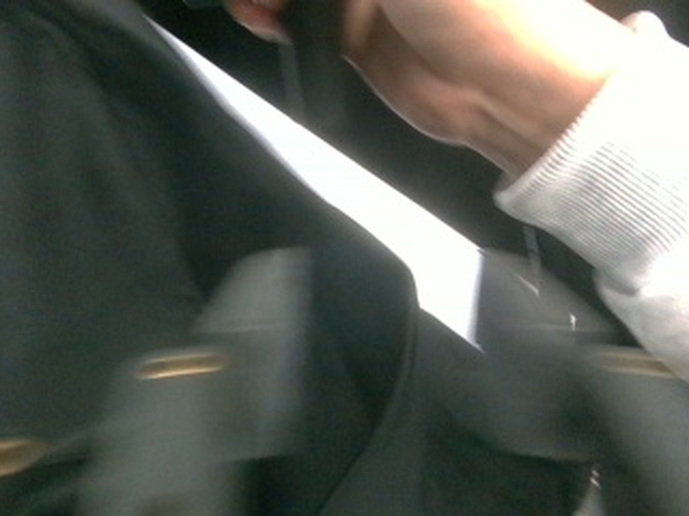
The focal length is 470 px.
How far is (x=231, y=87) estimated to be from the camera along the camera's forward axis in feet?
1.445

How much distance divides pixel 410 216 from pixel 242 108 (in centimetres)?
17.8

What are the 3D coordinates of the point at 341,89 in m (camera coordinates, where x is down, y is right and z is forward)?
(-0.070, -0.001, 0.194)

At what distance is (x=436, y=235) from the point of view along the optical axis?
15.65 inches

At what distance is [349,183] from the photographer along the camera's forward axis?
40.0cm

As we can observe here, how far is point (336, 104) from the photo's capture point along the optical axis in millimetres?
197

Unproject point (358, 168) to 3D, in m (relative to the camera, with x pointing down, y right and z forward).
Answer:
(-0.081, 0.012, 0.424)

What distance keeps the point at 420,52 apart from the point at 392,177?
0.923 feet

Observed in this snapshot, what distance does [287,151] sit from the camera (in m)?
0.398

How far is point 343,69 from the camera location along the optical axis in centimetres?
18.8

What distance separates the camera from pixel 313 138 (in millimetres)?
432

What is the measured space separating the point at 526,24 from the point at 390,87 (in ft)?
0.161

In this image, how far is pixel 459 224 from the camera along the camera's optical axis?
416 millimetres

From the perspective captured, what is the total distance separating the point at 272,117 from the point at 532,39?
0.318m

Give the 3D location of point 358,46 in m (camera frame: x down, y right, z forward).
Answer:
(-0.080, 0.005, 0.176)

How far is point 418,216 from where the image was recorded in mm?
408
